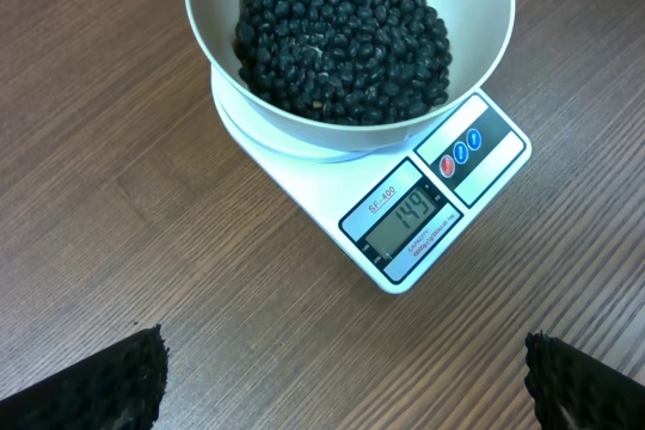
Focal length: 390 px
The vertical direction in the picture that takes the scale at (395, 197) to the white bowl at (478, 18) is up.
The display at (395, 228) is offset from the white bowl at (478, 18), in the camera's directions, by 5 centimetres to the left, 12 centimetres down and 3 centimetres forward.
